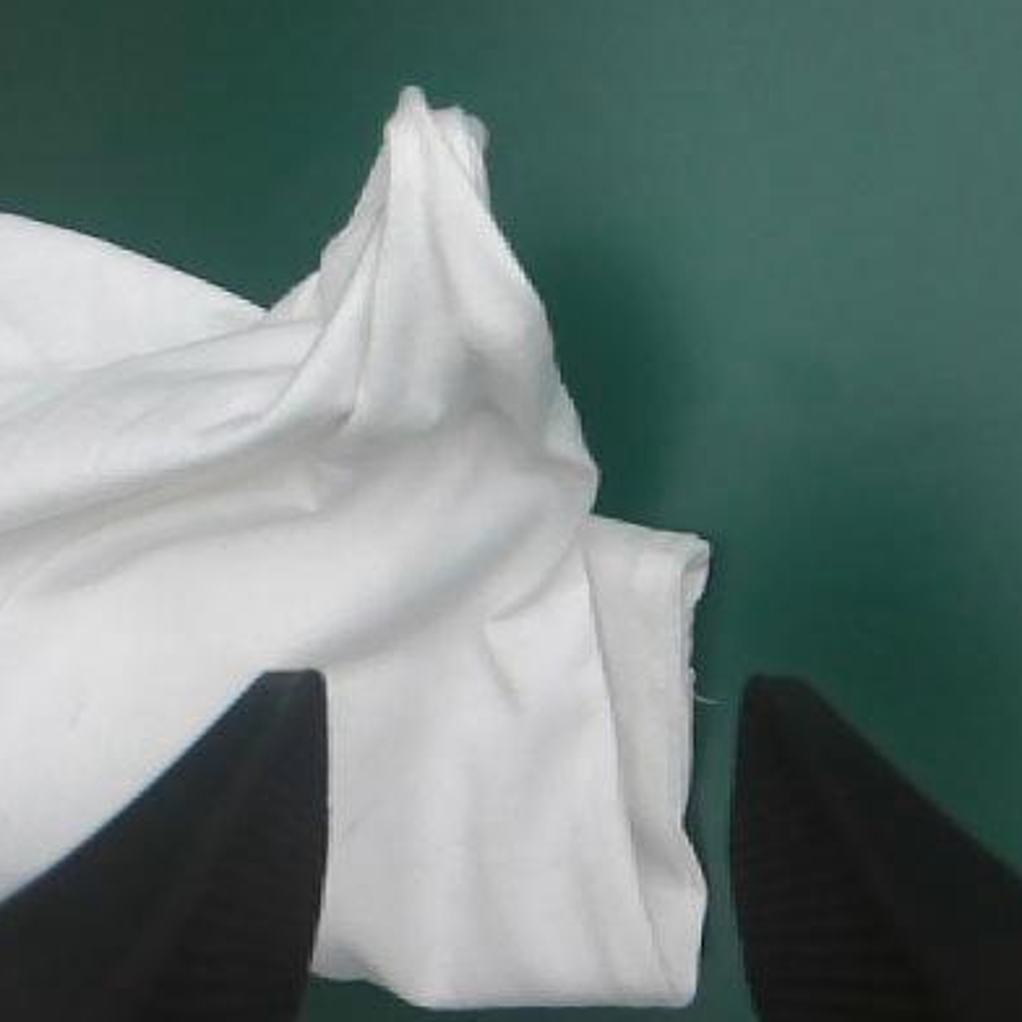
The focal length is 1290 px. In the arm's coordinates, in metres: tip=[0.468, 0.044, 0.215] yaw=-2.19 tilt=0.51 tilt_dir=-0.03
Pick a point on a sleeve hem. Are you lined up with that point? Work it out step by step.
Sleeve hem: pixel (676, 647)
Where the gripper would land: (721, 633)
Offset right in the image: about -0.008 m
Offset up in the image: about -0.003 m
Image right, in the arm's axes = (cos(yaw), sin(yaw)) = (cos(-2.19), sin(-2.19)) = (-0.580, -0.814)
Image up, in the arm's axes = (-sin(yaw), cos(yaw)) = (0.814, -0.580)
Move = offset right * image right + offset up * image up = -0.008 * (-0.580, -0.814) + (-0.003) * (0.814, -0.580) = (0.002, 0.008) m
New position = tip + move = (0.468, 0.044) + (0.002, 0.008) = (0.470, 0.052) m
Distance to move = sqrt(0.002^2 + 0.008^2) = 0.008 m
Lined up (within 0.02 m)? 0.008 < 0.02, so yes
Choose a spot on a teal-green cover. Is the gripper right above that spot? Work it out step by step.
Teal-green cover: pixel (989, 254)
Where the gripper would land: (721, 633)
Offset right in the image: about 0.047 m
Offset up in the image: about 0.072 m
Image right, in the arm's axes = (cos(yaw), sin(yaw)) = (cos(-2.19), sin(-2.19)) = (-0.580, -0.814)
Image up, in the arm's axes = (-sin(yaw), cos(yaw)) = (0.814, -0.580)
Move = offset right * image right + offset up * image up = 0.047 * (-0.580, -0.814) + 0.072 * (0.814, -0.580) = (0.031, -0.080) m
New position = tip + move = (0.468, 0.044) + (0.031, -0.080) = (0.499, -0.036) m
Distance to move = sqrt(0.031^2 + (-0.080)^2) = 0.086 m
Lined up (within 0.02 m)? 0.086 >= 0.02, so no
